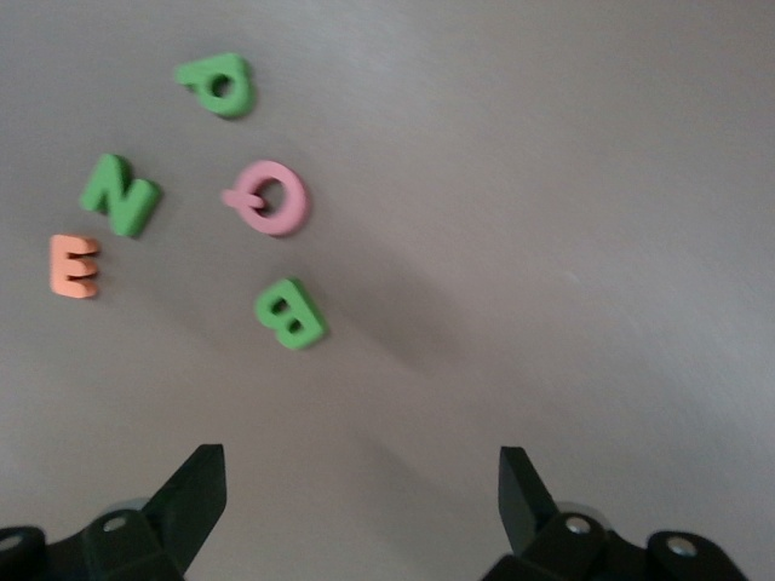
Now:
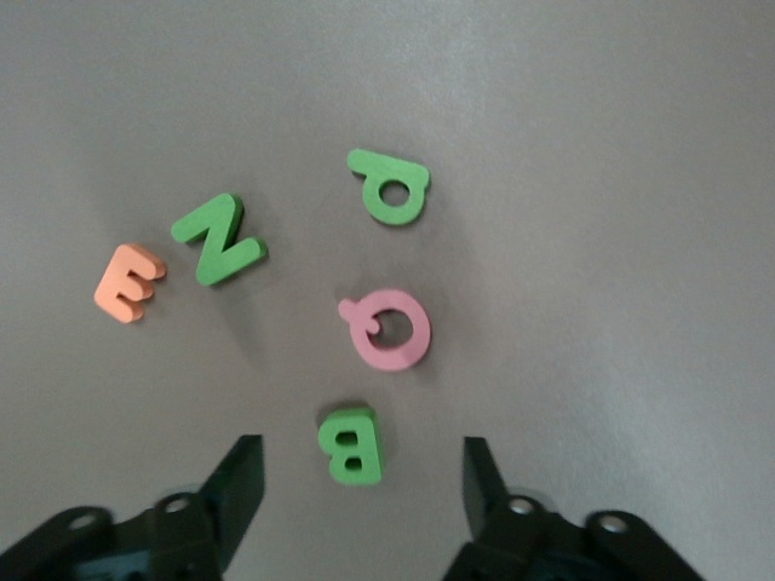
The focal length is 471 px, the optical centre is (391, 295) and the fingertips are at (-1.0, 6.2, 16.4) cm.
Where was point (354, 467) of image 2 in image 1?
[297, 329]
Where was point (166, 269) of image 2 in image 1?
[97, 242]
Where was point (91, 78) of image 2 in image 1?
out of view
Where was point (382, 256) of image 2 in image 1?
[240, 144]
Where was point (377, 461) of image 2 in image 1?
[312, 317]
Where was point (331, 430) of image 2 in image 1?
[263, 304]
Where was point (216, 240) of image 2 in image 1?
[114, 194]
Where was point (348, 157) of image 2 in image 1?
[174, 75]
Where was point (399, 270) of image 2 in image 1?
[258, 149]
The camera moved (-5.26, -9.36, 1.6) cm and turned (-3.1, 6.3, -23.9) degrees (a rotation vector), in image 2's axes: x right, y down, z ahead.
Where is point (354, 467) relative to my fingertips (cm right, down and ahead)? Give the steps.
Match in image 1: (297, 329)
Lens distortion: small
With the camera's turn undone = (297, 329) rotated by (3.1, -6.3, 23.9) degrees = (243, 252)
Parallax in y = 252 − 467 = -215 px
Pixels from centre = 252 − 295 = -43 px
Depth = (focal length × move down − pixels from centre × move ahead) / parallax = (471 × (-9.36) − (-43) × 1.6) / (-215) = (-4408.56 − (-68.8)) / (-215) = -4339.76 / (-215) = 20.2 cm
Right of the camera = (x − centre x) × depth / focal length = (354 − 391) × 20.2 / 471 = -1.6 cm
Down from the camera = (y − centre y) × depth / focal length = (467 − 295) × 20.2 / 471 = 7.4 cm
Offset = (right, down, depth) − fingertips = (-1.6, 7.4, 20.2) − (-1.0, 6.2, 16.4) = (-0.6, 1.2, 3.8) cm
Between the fingers? no
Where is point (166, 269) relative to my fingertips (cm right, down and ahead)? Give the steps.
Match in image 1: (97, 242)
Lens distortion: small
With the camera's turn undone = (97, 242) rotated by (3.1, -6.3, 23.9) degrees = (74, 75)
Parallax in y = 75 − 269 = -194 px
Pixels from centre = 75 − 295 = -220 px
Depth = (focal length × move down − pixels from centre × move ahead) / parallax = (471 × (-9.36) − (-220) × 1.6) / (-194) = (-4408.56 − (-352)) / (-194) = -4056.56 / (-194) = 20.9 cm
Right of the camera = (x − centre x) × depth / focal length = (166 − 391) × 20.9 / 471 = -10.0 cm
Down from the camera = (y − centre y) × depth / focal length = (269 − 295) × 20.9 / 471 = -1.2 cm
Offset = (right, down, depth) − fingertips = (-10.0, -1.2, 20.9) − (-1.0, 6.2, 16.4) = (-9.0, -7.4, 4.5) cm
Between the fingers? no
